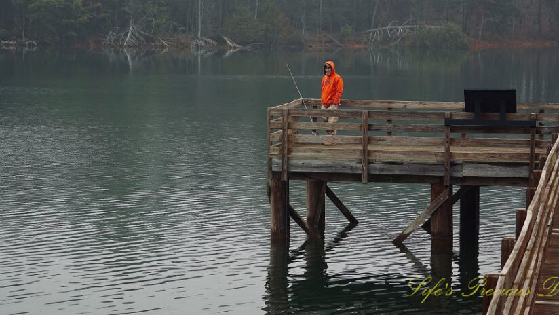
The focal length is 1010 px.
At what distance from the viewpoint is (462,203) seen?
22.3m

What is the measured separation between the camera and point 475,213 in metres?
22.3

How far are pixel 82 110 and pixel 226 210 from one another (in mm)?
28091

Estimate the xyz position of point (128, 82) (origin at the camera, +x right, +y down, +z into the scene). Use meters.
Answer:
(-10.71, -5.32, 71.57)

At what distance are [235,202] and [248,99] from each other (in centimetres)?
3340

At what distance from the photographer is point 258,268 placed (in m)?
20.2

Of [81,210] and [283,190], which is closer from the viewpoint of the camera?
[283,190]

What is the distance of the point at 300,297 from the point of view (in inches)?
732

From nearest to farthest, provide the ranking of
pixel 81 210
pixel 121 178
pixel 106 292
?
pixel 106 292
pixel 81 210
pixel 121 178

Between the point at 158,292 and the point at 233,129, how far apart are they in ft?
85.7

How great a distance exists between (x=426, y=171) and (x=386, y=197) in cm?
747

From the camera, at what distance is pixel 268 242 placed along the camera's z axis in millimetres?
22229

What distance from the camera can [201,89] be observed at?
66.5 m

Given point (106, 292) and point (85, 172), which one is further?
point (85, 172)

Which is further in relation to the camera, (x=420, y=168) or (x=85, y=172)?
(x=85, y=172)

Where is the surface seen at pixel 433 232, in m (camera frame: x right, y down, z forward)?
(3.29, 1.60, 21.53)

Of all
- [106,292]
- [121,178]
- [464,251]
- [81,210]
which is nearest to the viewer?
[106,292]

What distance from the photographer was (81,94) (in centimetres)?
6217

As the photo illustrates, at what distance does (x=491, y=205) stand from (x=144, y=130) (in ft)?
67.7

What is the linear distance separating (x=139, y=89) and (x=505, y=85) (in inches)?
983

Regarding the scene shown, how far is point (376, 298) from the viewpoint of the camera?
18.2 metres

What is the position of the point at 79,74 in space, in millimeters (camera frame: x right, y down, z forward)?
(-15703, -6510, 78987)

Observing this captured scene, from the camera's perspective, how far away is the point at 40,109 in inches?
2057
